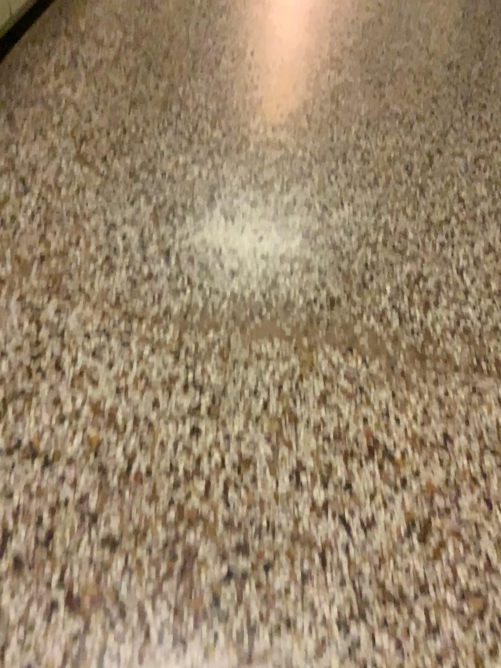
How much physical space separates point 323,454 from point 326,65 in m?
2.16

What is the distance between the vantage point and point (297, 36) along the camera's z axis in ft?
9.71

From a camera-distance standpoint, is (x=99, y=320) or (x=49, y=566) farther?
(x=99, y=320)

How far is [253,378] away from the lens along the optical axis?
1.45 meters

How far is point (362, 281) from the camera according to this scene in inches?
69.7

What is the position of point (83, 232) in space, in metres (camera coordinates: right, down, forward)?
(-0.51, -0.29, 1.71)

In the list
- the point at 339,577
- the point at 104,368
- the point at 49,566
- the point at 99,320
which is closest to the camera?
the point at 49,566

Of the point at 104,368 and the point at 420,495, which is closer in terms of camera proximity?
the point at 420,495

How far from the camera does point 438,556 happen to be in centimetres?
122

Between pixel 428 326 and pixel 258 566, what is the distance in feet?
2.95

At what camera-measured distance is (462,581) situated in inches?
46.9

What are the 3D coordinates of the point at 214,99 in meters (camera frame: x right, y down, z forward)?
(-0.15, -0.97, 2.38)

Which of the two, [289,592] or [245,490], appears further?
[245,490]

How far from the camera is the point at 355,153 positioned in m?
2.26

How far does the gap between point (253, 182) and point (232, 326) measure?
693 millimetres

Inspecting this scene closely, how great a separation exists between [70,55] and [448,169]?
169cm

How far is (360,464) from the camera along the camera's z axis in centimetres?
134

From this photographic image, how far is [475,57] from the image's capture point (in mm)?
3121

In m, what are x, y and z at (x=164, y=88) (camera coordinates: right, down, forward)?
(-0.36, -1.01, 2.36)

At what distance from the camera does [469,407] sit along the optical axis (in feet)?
4.93

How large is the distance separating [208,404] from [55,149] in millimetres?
1166

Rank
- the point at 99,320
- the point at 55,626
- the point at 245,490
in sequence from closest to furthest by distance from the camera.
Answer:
1. the point at 55,626
2. the point at 245,490
3. the point at 99,320

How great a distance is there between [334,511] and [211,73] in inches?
80.8
